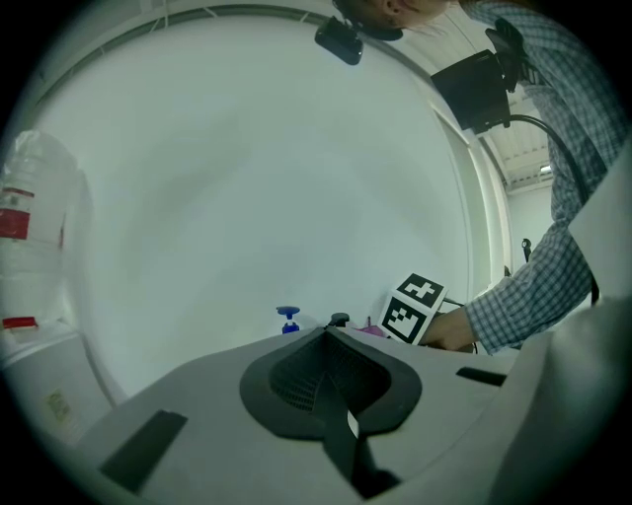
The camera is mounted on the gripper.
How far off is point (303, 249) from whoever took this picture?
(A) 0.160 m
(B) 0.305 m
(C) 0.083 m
B
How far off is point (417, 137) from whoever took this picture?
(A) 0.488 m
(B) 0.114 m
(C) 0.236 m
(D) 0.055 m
A
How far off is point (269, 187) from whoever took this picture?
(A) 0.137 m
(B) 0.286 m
B
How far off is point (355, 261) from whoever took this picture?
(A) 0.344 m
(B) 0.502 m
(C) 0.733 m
A
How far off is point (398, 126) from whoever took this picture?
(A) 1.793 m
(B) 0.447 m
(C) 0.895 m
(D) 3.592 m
B
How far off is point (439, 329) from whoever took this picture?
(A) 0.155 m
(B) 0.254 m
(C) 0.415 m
A
